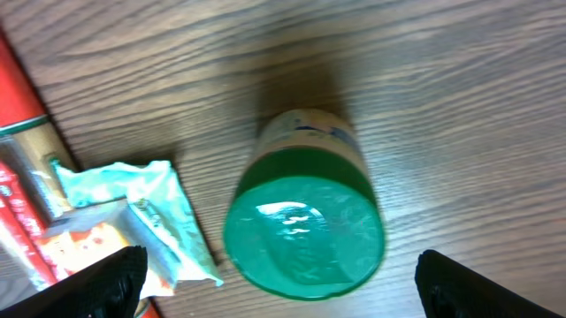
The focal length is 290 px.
Prompt: Planning a pinch grasp on the green cap @ <305, 239>: how wide is it? Give it in cm.
Response: A grasp on the green cap @ <305, 239> requires a jaw opening of about 6.0cm.

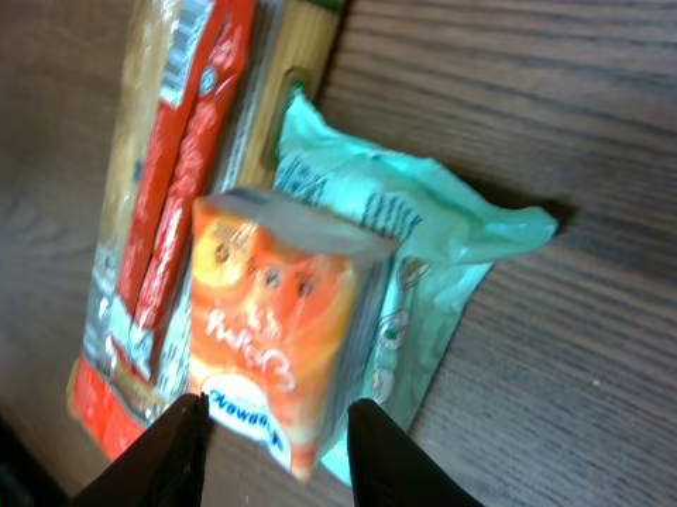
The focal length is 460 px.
Prompt: Planning a pinch grasp on the packet @ <289, 266>: how wide is it? Give it in cm.
Response: A grasp on the packet @ <289, 266> requires a jaw opening of about 5.0cm.

